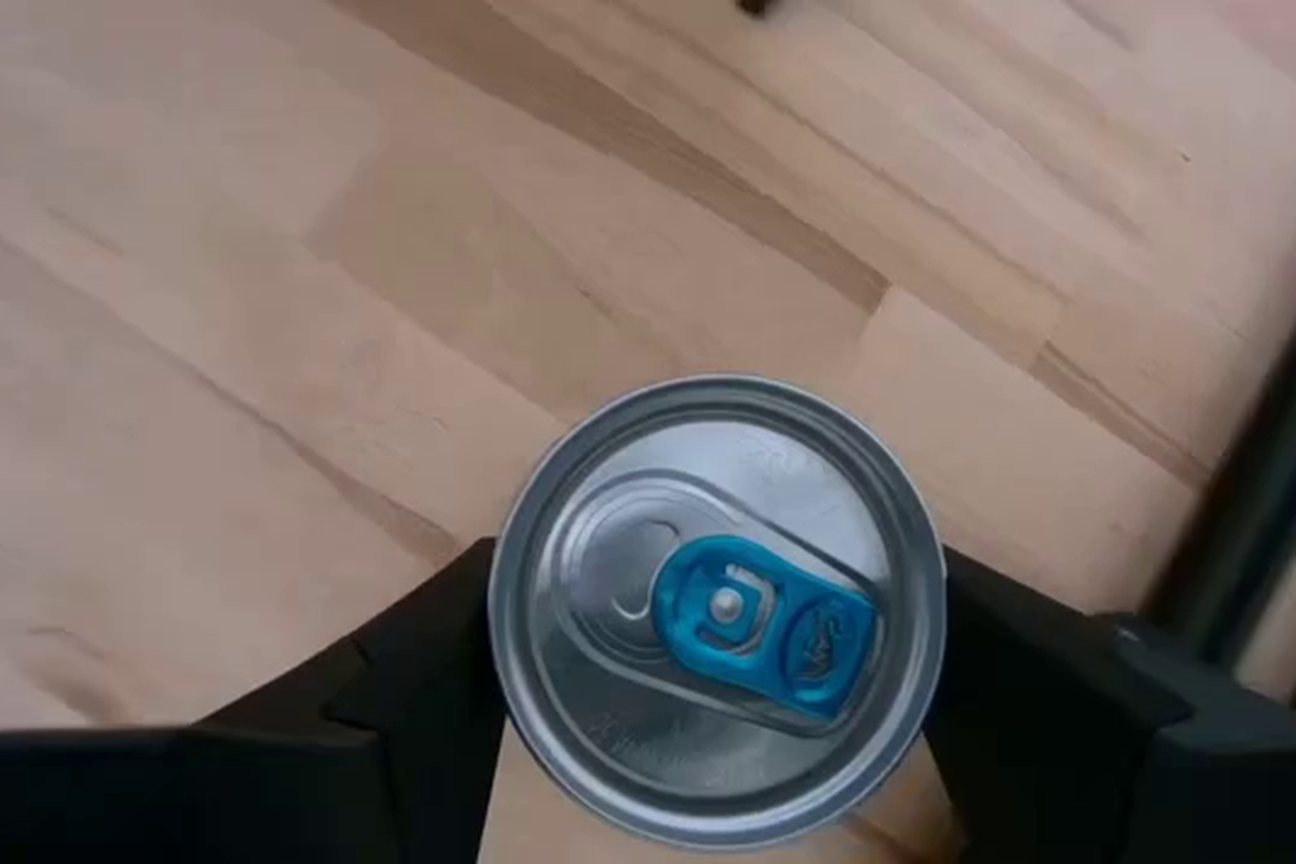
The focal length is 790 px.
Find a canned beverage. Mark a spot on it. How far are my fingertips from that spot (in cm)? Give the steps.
Where the fingertips would meet: pixel (718, 566), depth ≈ 10.9 cm
Canned beverage: pixel (714, 598), depth ≈ 9.0 cm
Ahead = object depth − fingertip depth = 9.0 − 10.9 = -1.9 cm
Right of the fingertips ≈ -0.2 cm
Down from the fingertips ≈ 0.0 cm
Straight-line distance = √(ahead² + right² + down²) = √((-1.9)² + (-0.2)² + 0.0²) = 1.9 cm
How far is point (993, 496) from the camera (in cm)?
23.6
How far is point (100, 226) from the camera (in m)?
0.227
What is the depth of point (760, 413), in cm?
9.6
